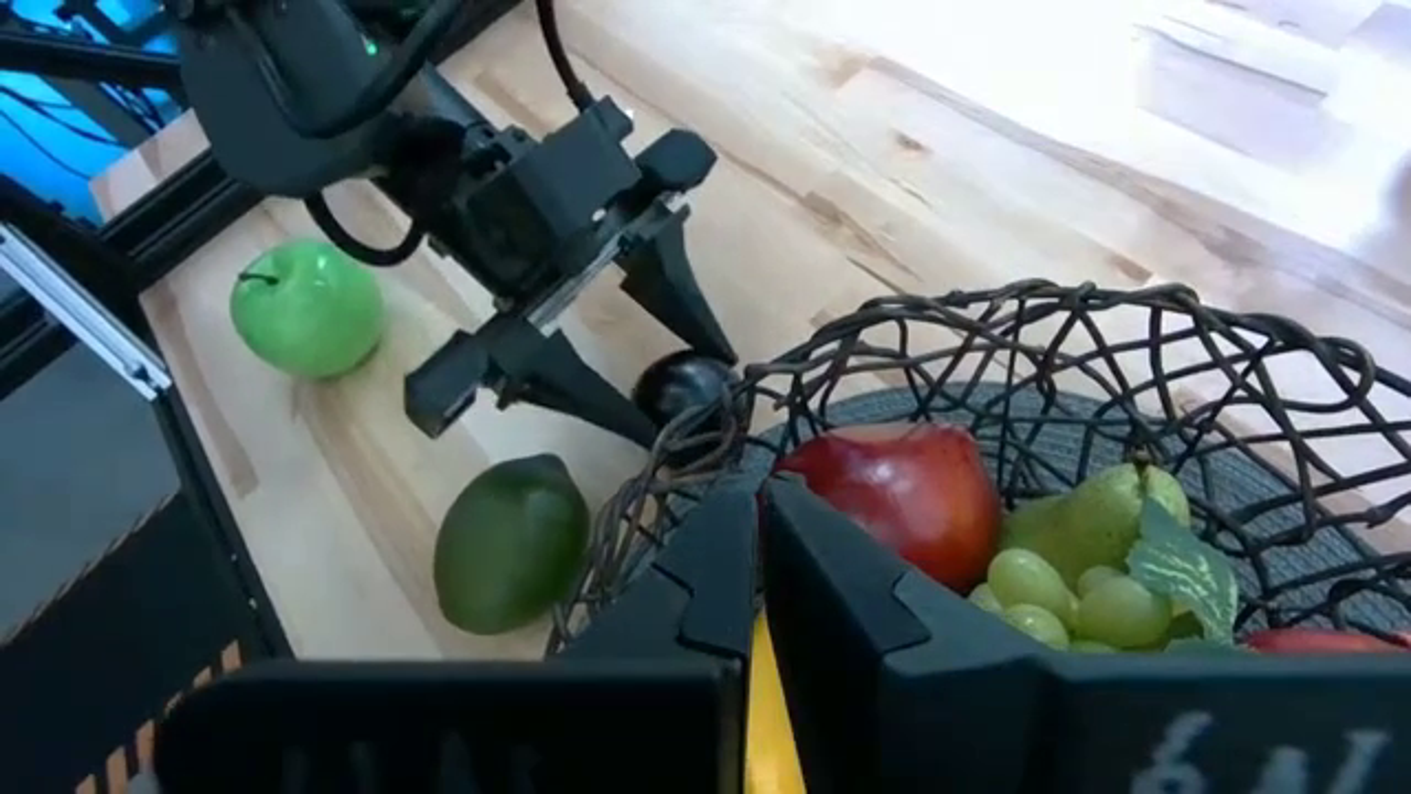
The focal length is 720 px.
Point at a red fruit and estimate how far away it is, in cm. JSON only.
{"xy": [898, 475], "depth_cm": 22.3}
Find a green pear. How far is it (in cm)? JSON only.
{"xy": [1081, 526], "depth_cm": 20.3}
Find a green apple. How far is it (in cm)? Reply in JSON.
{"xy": [305, 298], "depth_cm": 41.8}
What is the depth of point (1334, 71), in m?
0.38
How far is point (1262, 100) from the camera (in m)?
0.39
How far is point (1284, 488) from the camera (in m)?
0.27
